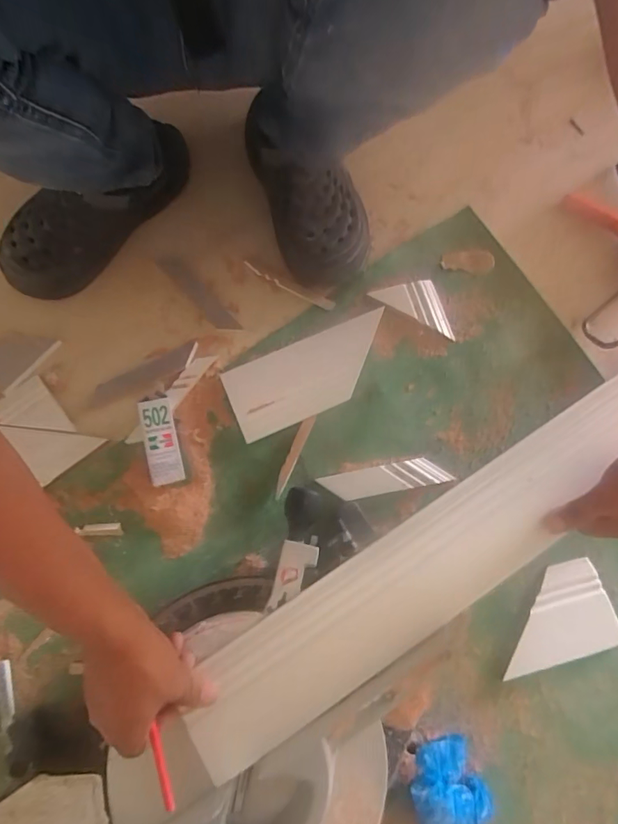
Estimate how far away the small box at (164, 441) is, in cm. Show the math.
Edge pixels: (151, 399), (169, 485)
Actual span ≈ 10.9 cm
Apparent span = √((169 − 151)² + (485 − 399)²) = 88 px
Focal length ≈ 450 px
Depth = focal length × actual span ÷ apparent span = 450 × 10.9 ÷ 88 = 55.7 cm
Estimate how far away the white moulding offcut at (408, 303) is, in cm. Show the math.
Edge pixels: (367, 293), (455, 340)
Actual span ≈ 13.5 cm
Apparent span = √((455 − 367)² + (340 − 293)²) = 100 px
Depth = focal length × actual span ÷ apparent span = 450 × 13.5 ÷ 100 = 60.8 cm
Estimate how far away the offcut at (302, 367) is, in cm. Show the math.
Edge pixels: (220, 380), (383, 311)
Actual span ≈ 22.9 cm
Apparent span = √((383 − 220)² + (380 − 311)²) = 177 px
Depth = focal length × actual span ÷ apparent span = 450 × 22.9 ÷ 177 = 58.2 cm
